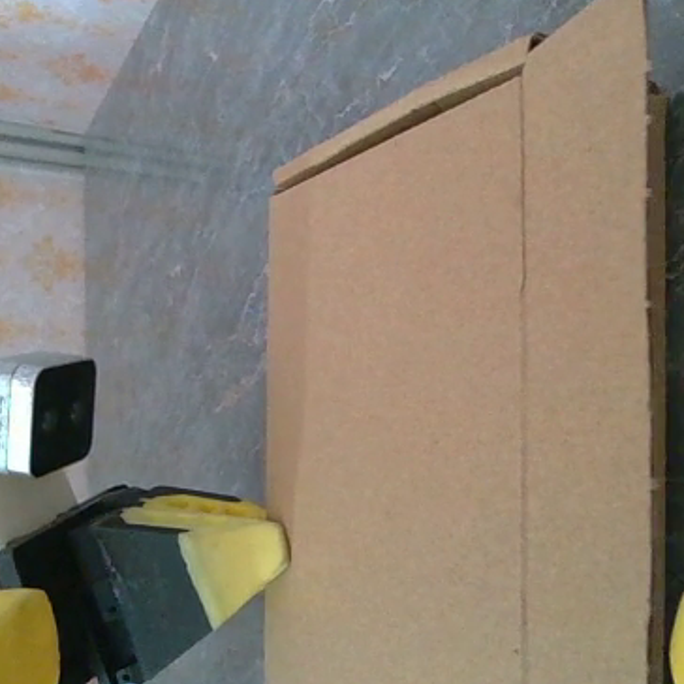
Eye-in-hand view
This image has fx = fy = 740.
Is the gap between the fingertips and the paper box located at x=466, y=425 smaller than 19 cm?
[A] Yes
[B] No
[A] Yes
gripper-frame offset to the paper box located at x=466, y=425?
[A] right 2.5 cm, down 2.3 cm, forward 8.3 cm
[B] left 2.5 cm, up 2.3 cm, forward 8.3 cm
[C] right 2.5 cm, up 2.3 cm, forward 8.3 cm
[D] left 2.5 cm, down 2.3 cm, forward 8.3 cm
[A] right 2.5 cm, down 2.3 cm, forward 8.3 cm
